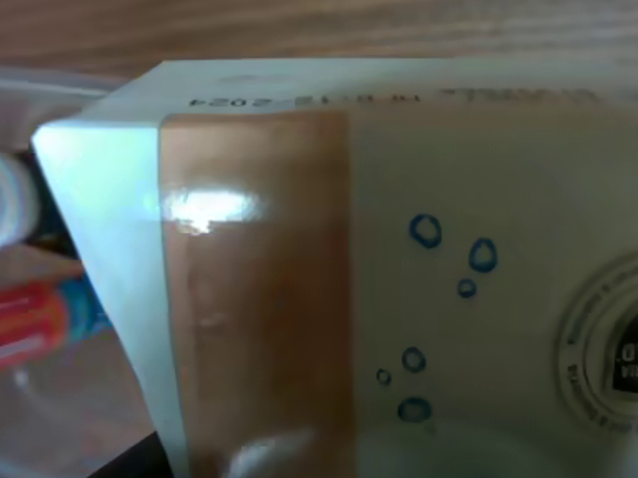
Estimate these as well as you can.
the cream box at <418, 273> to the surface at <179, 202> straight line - 1.2 inches.
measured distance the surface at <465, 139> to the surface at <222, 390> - 1.7 inches.
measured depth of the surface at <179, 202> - 2.6 inches.
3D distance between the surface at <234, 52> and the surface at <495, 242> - 8.8 inches.
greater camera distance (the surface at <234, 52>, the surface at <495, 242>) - The surface at <234, 52>.
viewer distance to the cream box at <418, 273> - 2.5 inches.
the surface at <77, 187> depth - 2.6 inches.
